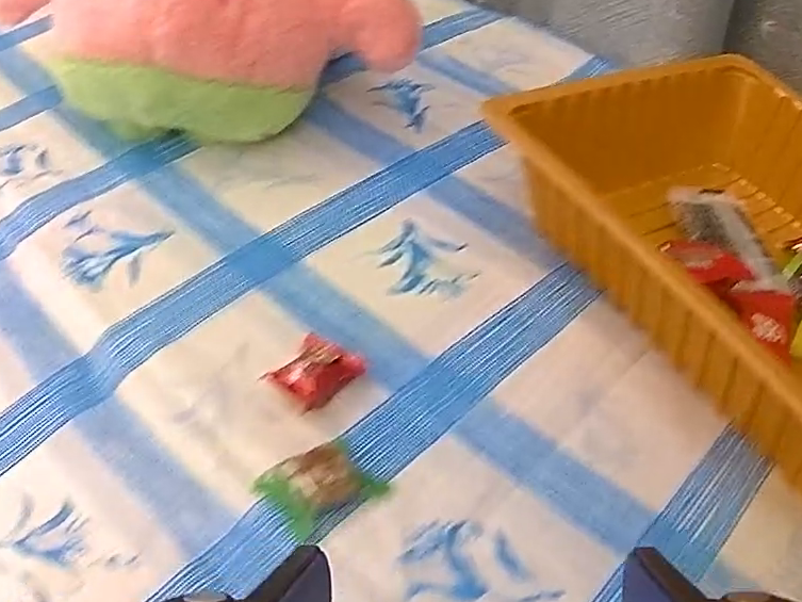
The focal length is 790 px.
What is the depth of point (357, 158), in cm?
44.2
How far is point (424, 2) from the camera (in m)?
0.597
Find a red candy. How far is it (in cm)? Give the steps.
Position in the image: (325, 370)
Endpoints: (291, 397), (341, 348)
Apparent size = √((341 − 291)² + (397 − 348)²) = 70 px
True size ≈ 2.9 cm
Distance from the camera = focal length × true size / apparent size = 790 × 2.9 / 70 = 32.7 cm
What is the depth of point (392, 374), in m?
0.341
